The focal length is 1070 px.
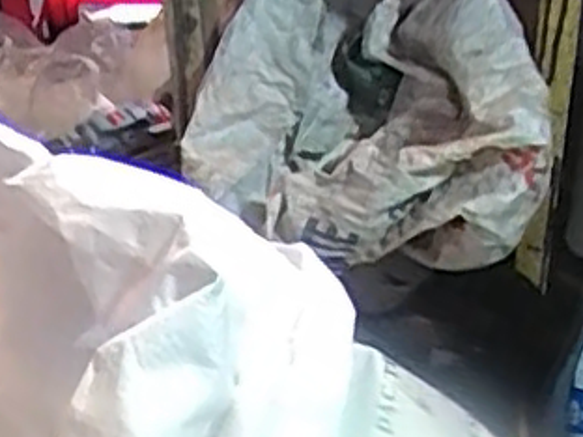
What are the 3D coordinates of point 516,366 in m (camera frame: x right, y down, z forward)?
(0.201, 0.132, 0.950)

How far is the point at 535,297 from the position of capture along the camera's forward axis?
0.935 metres

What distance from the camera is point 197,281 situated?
42.1 centimetres

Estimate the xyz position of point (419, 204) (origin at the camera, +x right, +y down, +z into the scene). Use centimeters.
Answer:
(9.2, -1.0, 76.8)

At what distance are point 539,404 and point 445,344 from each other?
0.098 meters

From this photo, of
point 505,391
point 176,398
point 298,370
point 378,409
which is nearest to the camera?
point 176,398

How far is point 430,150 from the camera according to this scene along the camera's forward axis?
748 mm

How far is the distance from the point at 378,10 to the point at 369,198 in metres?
0.177

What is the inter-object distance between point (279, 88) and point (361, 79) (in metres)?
0.108

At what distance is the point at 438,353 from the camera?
38.01 inches

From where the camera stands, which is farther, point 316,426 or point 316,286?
point 316,286

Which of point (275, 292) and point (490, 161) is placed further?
point (490, 161)

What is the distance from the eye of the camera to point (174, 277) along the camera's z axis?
429mm

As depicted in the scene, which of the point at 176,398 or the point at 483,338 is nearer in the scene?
the point at 176,398

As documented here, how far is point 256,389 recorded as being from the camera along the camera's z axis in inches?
17.41

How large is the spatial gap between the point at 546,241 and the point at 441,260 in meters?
0.126

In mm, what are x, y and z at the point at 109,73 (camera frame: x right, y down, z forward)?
(-193, -154, 1147)

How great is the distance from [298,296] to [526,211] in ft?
1.163

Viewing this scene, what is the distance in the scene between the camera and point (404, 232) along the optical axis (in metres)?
0.791

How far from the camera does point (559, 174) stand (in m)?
0.845

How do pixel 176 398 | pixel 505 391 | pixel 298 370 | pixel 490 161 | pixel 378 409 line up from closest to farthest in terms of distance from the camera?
pixel 176 398 < pixel 298 370 < pixel 378 409 < pixel 490 161 < pixel 505 391

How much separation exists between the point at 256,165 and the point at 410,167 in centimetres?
13.2

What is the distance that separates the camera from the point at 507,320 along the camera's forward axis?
0.943m
